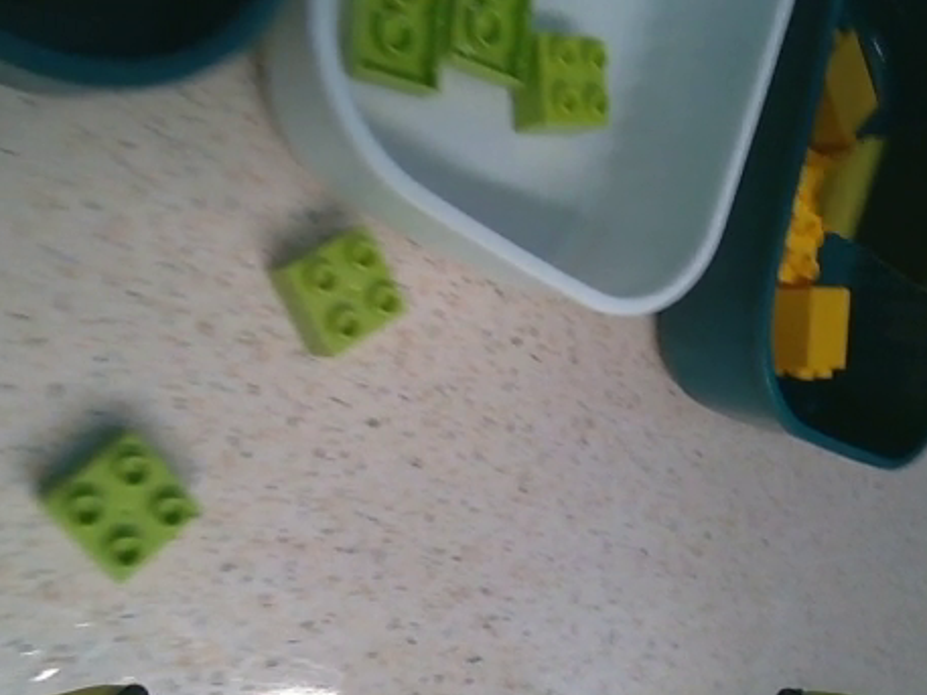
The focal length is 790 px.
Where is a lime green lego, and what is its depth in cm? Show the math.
Pixel: (339, 294)
Edges: (292, 318), (386, 270)
Size in pixels = sqrt((386 - 292)^2 + (318 - 270)^2) = 106 px
True size ≈ 3.4 cm
Distance from the camera = focal length * true size / size in pixels = 790 * 3.4 / 106 = 25.3 cm
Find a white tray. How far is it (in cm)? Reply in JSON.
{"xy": [605, 217], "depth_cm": 30.8}
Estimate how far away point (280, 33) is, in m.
0.208
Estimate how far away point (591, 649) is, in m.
0.362
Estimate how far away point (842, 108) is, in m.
0.365
